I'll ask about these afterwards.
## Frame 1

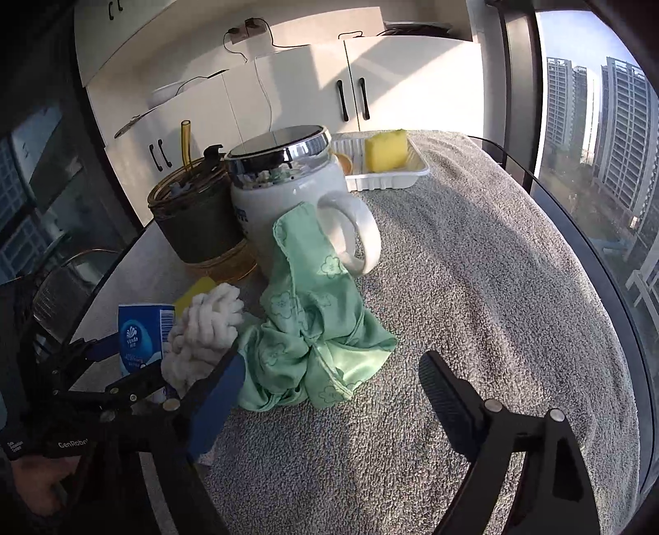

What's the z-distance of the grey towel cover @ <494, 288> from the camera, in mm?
The distance between the lens and the grey towel cover @ <494, 288> is 177 millimeters.
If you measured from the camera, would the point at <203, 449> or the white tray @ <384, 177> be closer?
Between the point at <203, 449> and the white tray @ <384, 177>, the one more in the foreground is the point at <203, 449>.
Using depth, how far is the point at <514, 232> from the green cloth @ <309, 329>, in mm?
The distance separating the point at <514, 232> and the green cloth @ <309, 329> is roughly 247 millimeters.
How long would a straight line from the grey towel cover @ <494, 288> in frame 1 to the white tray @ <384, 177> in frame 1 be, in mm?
The distance from the grey towel cover @ <494, 288> in frame 1 to the white tray @ <384, 177> in frame 1 is 190 millimeters.
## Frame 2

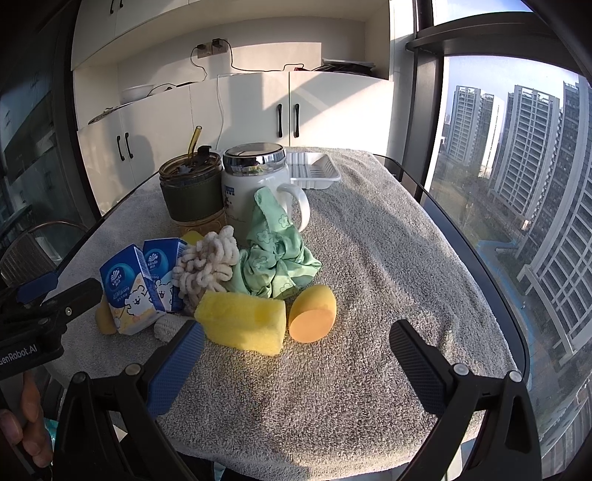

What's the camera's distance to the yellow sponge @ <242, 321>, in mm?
From the viewpoint of this photo, the yellow sponge @ <242, 321> is 149 millimeters away.
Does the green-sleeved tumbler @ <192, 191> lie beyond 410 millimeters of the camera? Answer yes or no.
No
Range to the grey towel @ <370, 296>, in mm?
Relative to the camera, the grey towel @ <370, 296> sits at a depth of 232 millimeters.
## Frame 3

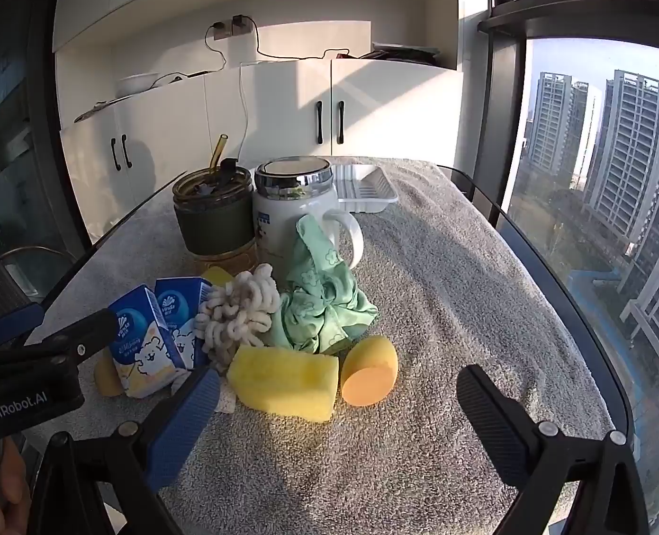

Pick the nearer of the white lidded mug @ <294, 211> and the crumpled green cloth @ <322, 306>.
Weighing the white lidded mug @ <294, 211> against the crumpled green cloth @ <322, 306> for camera distance, the nearer is the crumpled green cloth.
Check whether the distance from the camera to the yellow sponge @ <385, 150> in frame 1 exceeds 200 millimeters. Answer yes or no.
Yes
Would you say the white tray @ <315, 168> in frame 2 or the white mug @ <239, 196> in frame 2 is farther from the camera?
Between the white mug @ <239, 196> in frame 2 and the white tray @ <315, 168> in frame 2, the one that lies farther from the camera is the white tray.
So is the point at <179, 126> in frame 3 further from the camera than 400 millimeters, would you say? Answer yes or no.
Yes
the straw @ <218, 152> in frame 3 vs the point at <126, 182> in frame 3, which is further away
Between the straw @ <218, 152> in frame 3 and the point at <126, 182> in frame 3, the greater distance from the camera belongs to the point at <126, 182> in frame 3.
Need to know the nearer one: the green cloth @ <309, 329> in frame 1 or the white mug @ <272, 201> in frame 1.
Weighing the green cloth @ <309, 329> in frame 1 against the white mug @ <272, 201> in frame 1 for camera distance, the nearer is the green cloth.
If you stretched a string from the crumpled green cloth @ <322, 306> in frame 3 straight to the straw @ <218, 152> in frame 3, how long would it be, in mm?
The distance separating the crumpled green cloth @ <322, 306> in frame 3 and the straw @ <218, 152> in frame 3 is roughly 185 millimeters.
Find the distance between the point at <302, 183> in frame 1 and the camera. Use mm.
The z-distance from the camera to the point at <302, 183> in frame 1 is 146 millimeters.
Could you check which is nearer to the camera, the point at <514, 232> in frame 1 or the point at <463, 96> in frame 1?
Comparing the point at <514, 232> in frame 1 and the point at <463, 96> in frame 1, the smaller distance from the camera belongs to the point at <514, 232> in frame 1.
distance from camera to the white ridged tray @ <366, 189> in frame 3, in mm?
The z-distance from the camera to the white ridged tray @ <366, 189> in frame 3 is 530 millimeters.
